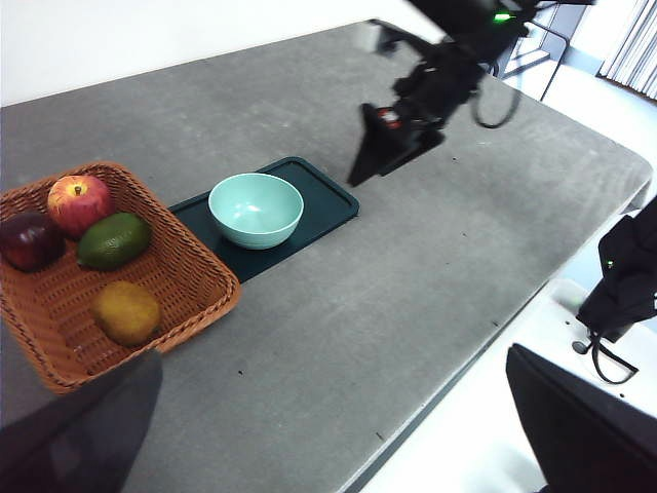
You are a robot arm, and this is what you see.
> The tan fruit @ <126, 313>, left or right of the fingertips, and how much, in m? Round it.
0.21 m to the left
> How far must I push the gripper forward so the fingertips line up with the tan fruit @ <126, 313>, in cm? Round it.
roughly 31 cm
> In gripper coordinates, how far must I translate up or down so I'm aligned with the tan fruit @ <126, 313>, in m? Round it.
0.15 m down
